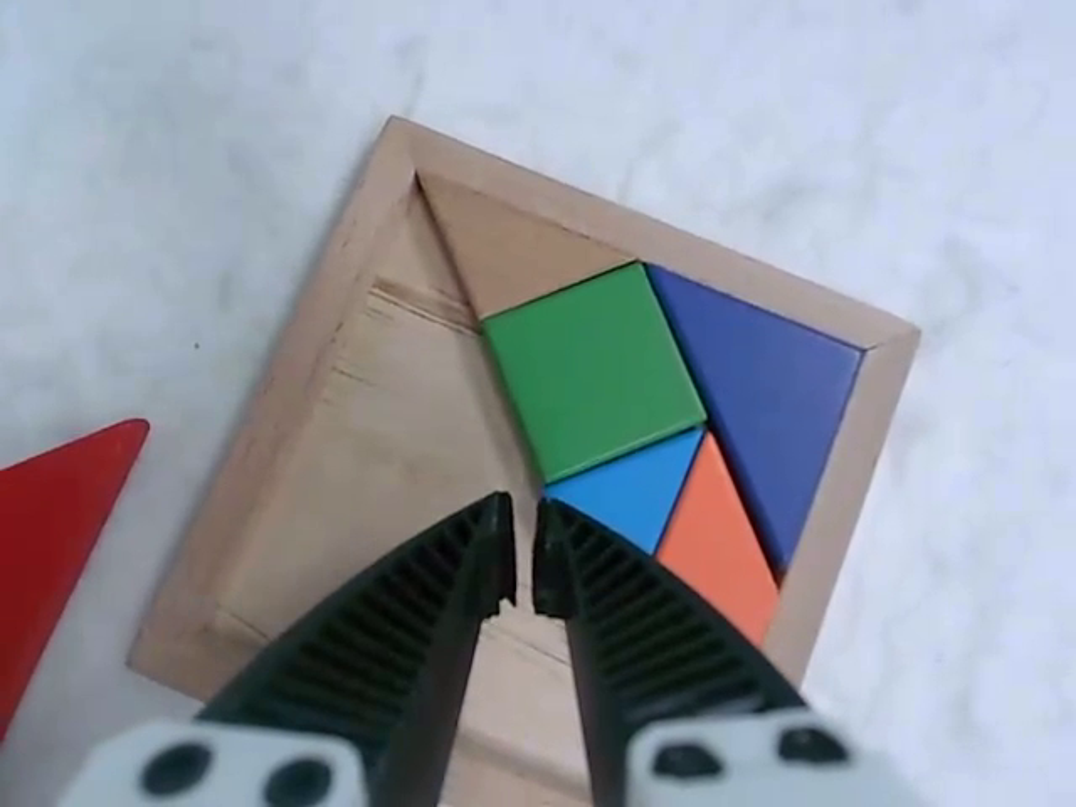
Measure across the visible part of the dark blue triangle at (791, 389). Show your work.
Actual size ≈ 3.3 cm
Edge pixels: (712, 424), (863, 359)
Size in pixels = sqrt((863 - 712)^2 + (424 - 359)^2) = 164 px
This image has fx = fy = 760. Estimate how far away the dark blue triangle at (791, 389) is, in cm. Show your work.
Distance from the camera = focal length * actual size / size in pixels = 760 * 3.3 / 164 = 15.3 cm
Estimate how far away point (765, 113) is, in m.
0.163
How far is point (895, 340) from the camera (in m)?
0.149
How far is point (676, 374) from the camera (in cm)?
14.6
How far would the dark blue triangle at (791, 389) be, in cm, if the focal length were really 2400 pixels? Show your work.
Distance from the camera = focal length * actual size / size in pixels = 2400 * 3.3 / 164 = 48.3 cm
